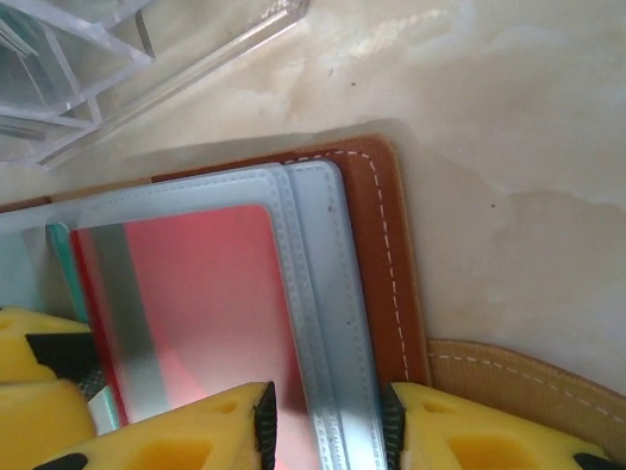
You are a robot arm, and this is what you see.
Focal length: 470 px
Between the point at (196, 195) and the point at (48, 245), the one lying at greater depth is the point at (48, 245).
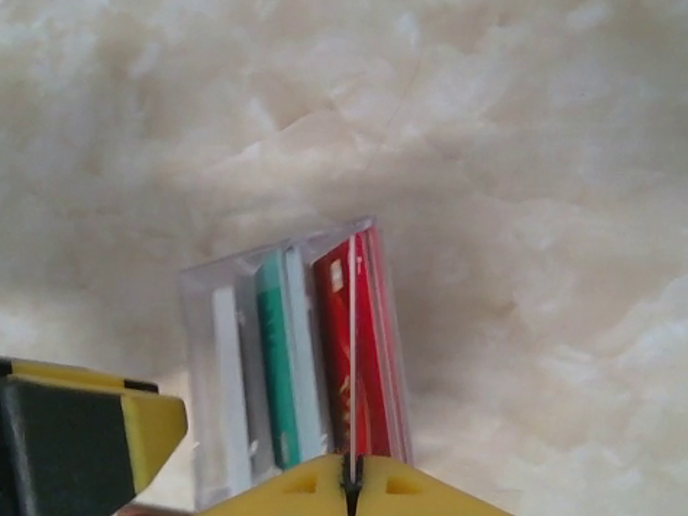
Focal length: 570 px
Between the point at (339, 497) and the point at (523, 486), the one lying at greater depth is the point at (523, 486).
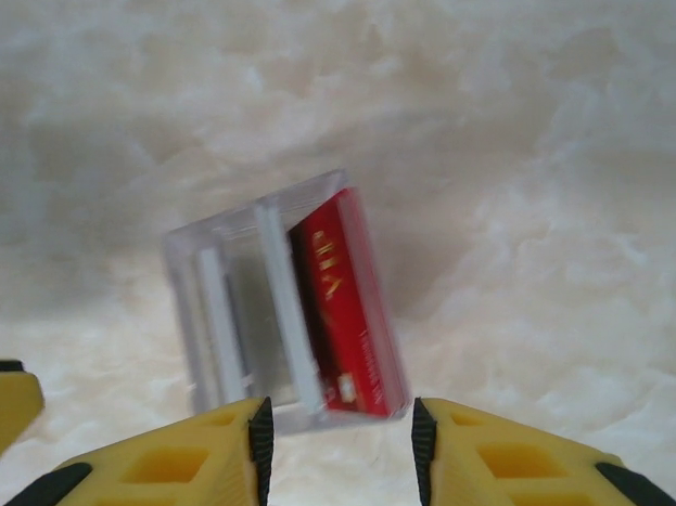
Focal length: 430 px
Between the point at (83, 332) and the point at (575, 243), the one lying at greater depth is the point at (83, 332).
